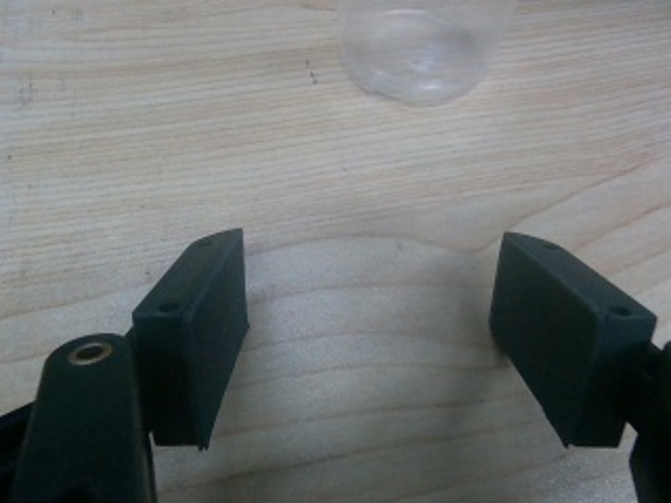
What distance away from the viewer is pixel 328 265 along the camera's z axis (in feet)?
0.376

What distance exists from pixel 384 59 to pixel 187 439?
5.12 inches

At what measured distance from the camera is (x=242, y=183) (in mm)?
126

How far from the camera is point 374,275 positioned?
0.373 feet

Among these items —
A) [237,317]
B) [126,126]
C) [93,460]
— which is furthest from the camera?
[126,126]

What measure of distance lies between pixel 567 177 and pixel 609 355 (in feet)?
0.257

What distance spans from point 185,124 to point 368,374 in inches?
3.57

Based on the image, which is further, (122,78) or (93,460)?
(122,78)

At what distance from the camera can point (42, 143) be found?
13.1 cm

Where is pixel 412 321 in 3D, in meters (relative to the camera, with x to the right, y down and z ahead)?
(0.018, 0.017, 0.108)

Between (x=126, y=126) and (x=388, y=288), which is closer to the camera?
(x=388, y=288)

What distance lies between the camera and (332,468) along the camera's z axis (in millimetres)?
92

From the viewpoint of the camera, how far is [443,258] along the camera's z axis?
11.6cm

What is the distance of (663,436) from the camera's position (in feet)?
0.194

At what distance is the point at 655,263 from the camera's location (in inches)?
4.60

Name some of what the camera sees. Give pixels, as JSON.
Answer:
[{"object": "small clear cup", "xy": [420, 49]}]

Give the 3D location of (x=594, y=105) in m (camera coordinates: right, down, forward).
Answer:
(0.082, -0.046, 0.144)

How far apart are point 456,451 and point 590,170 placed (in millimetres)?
89
